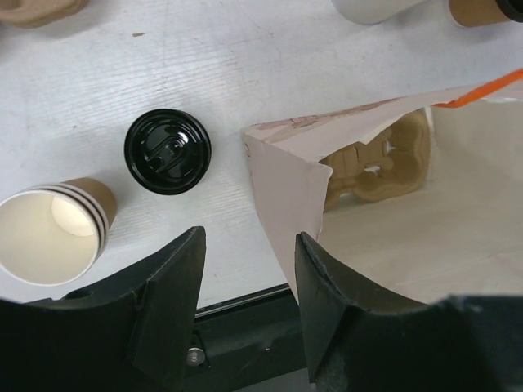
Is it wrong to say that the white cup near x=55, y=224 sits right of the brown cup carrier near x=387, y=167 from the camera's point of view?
Yes
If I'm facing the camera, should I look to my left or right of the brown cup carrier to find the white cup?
Right
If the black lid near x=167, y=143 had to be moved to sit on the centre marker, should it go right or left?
Right
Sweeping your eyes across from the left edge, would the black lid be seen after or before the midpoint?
Before
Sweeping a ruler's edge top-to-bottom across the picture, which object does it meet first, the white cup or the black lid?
The black lid
